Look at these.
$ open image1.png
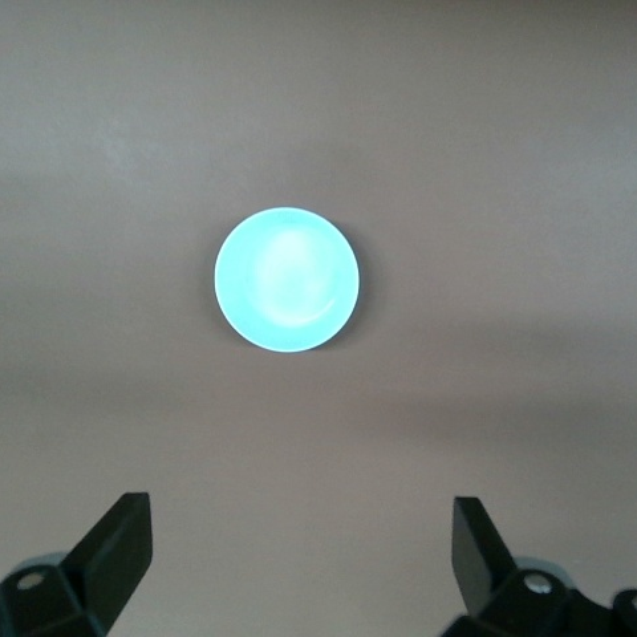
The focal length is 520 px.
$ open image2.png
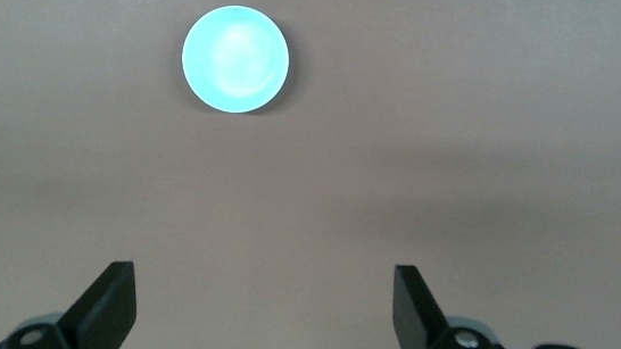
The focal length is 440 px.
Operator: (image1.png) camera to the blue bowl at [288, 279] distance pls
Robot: 18.1 inches
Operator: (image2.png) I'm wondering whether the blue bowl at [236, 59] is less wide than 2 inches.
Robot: nope
